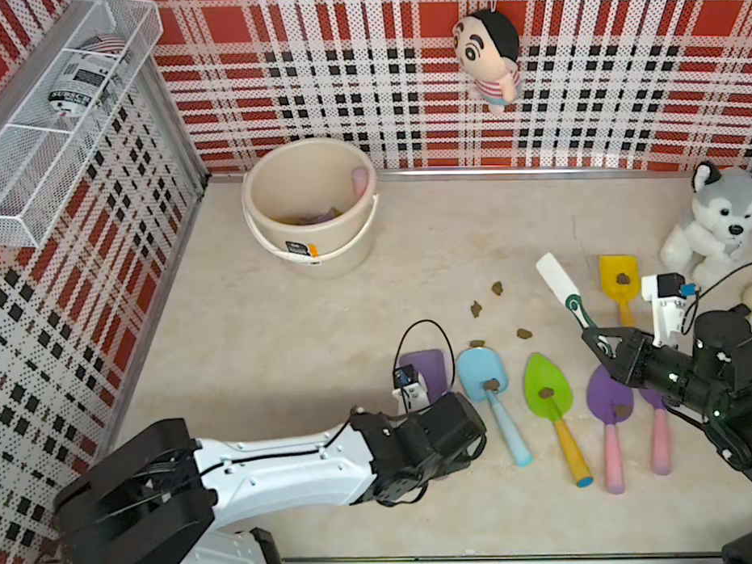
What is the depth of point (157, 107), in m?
1.09
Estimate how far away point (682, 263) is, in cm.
106.3
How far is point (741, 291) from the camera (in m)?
1.04
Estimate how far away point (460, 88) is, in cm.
113.4
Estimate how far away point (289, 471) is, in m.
0.51
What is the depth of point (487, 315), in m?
1.04
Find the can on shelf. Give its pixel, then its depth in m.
(80, 83), 0.780 m
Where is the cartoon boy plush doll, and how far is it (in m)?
(486, 44), 0.920 m
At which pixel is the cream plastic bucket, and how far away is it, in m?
(296, 191), 1.004 m
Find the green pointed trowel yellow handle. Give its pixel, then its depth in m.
(547, 385), 0.938 m
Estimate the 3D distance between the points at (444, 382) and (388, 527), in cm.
22.0
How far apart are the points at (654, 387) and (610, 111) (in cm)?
64.6
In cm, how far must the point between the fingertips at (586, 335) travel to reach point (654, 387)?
12.2
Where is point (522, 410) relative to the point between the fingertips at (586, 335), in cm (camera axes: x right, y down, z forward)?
-7.4, 13.7, 12.0
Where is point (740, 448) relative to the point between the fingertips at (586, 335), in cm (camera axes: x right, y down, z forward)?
10.7, 7.5, -21.0
